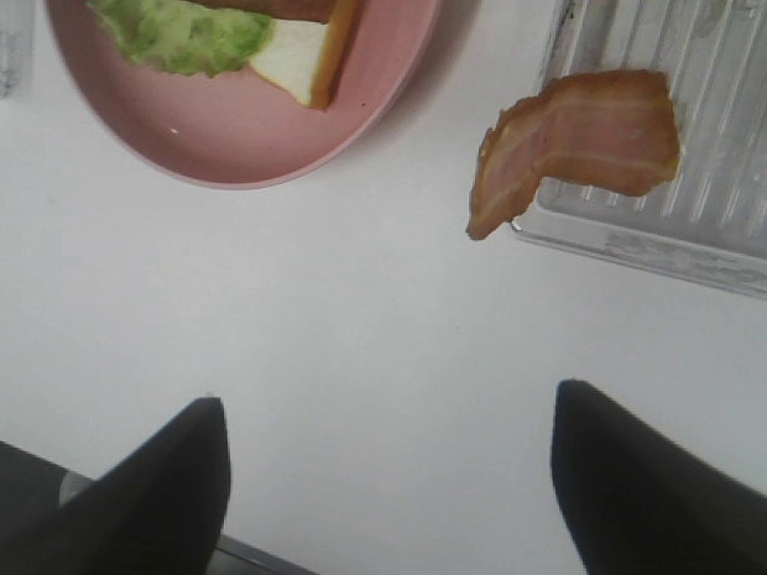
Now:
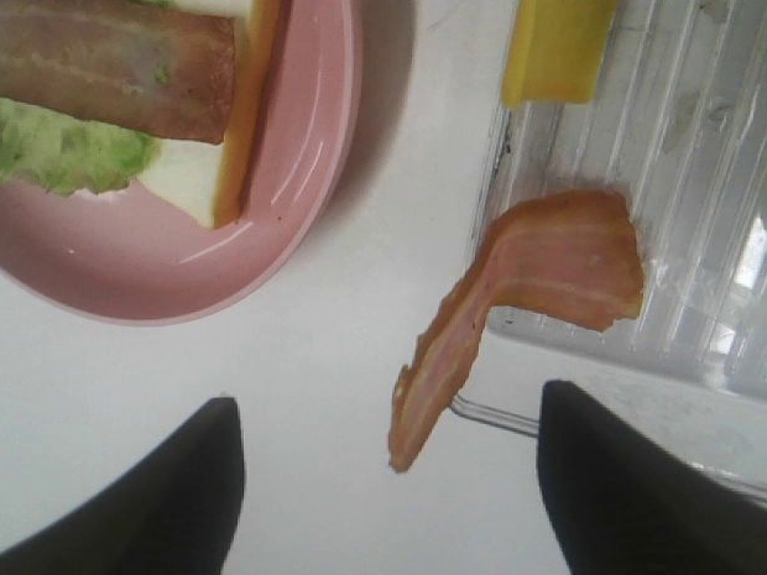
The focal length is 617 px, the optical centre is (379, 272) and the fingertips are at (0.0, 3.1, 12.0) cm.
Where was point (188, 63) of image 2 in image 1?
out of view
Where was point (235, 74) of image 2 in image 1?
out of view
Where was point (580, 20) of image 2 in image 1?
out of view
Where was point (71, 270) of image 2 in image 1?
[171, 146]
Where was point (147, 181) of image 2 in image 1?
[258, 63]
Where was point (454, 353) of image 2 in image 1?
[518, 172]
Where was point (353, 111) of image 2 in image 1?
[437, 8]
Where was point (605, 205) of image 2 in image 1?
[648, 83]
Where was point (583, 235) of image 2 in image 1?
[627, 111]
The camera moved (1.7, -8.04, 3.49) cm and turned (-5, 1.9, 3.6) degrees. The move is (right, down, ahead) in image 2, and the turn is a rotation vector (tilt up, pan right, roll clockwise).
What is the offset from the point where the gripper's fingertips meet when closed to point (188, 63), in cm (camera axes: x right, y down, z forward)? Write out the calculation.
Same point in image 1: out of view, so can't triangulate
Depth ≈ 21.0 cm
Right of the camera = (x - centre x) * depth / focal length = (188 - 379) * 21.0 / 617 = -6.5 cm
Down from the camera = (y - centre y) * depth / focal length = (63 - 272) * 21.0 / 617 = -7.1 cm
From the fingertips = (right, down, depth) - fingertips = (-6.5, -7.1, 21.0) - (0.0, 3.1, 12.0) = (-6.5, -10.2, 9.0) cm
Would closing now pinch that exact spot? no
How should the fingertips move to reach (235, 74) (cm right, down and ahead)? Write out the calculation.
Same point in image 1: out of view, so can't triangulate
Depth ≈ 21.2 cm
Right of the camera = (x - centre x) * depth / focal length = (235 - 379) * 21.2 / 617 = -4.9 cm
Down from the camera = (y - centre y) * depth / focal length = (74 - 272) * 21.2 / 617 = -6.8 cm
From the fingertips = (right, down, depth) - fingertips = (-4.9, -6.8, 21.2) - (0.0, 3.1, 12.0) = (-4.9, -9.9, 9.2) cm
Would closing now pinch that exact spot? no
